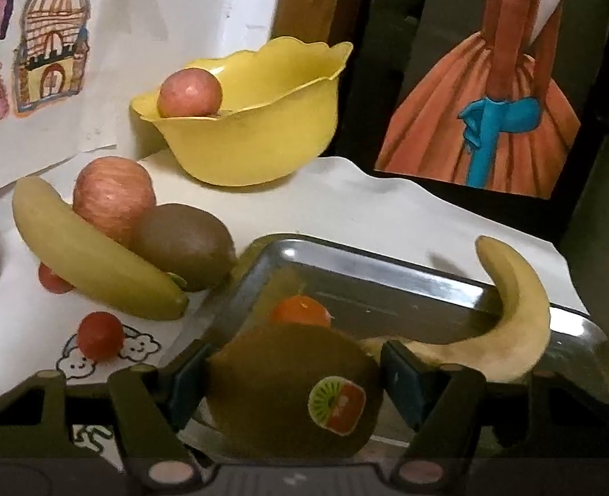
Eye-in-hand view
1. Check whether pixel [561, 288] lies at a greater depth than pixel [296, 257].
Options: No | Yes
Yes
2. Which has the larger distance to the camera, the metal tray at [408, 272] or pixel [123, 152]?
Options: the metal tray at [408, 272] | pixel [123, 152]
pixel [123, 152]
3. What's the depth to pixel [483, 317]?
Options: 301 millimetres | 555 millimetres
301 millimetres
